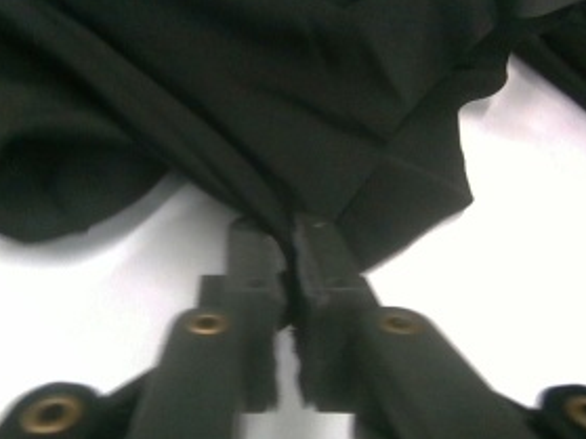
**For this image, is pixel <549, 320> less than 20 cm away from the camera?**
yes

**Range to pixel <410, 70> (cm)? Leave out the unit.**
13.7

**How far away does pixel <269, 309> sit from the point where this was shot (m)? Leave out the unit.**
0.075

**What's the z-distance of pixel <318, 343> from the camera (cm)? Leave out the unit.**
7.4

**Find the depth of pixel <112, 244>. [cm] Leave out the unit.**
9.5

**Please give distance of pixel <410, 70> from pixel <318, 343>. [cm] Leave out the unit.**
9.4

